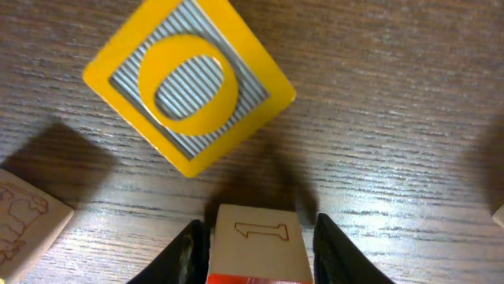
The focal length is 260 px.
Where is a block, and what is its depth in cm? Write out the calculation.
Location: (257, 255)
Opposite edges: (213, 244), (303, 244)
Size in the image = 303 − 213 = 90 px
True size ≈ 2.9 cm
Distance = focal length × true size ÷ size in the image = 260 × 2.9 ÷ 90 = 8.4 cm
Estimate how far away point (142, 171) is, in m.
0.091
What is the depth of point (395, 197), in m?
0.096
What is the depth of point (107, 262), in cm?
10.9
